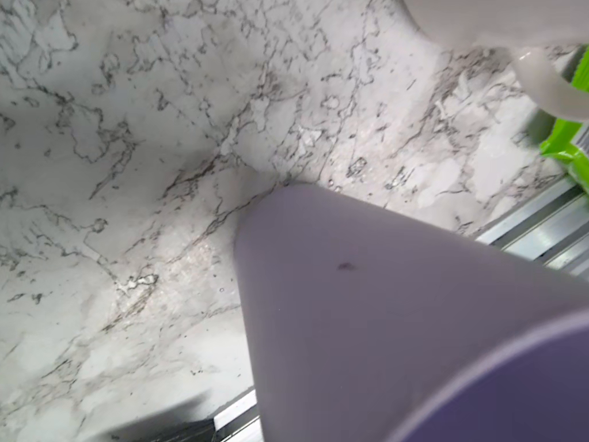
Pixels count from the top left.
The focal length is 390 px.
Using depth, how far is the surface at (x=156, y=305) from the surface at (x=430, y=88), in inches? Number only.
6.1

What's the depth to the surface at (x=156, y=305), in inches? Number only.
6.7

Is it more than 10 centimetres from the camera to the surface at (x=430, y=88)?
Yes

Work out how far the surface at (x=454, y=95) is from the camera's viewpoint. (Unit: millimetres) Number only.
192

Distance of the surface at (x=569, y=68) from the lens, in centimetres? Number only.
20.9

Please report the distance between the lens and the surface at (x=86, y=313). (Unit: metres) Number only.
0.159

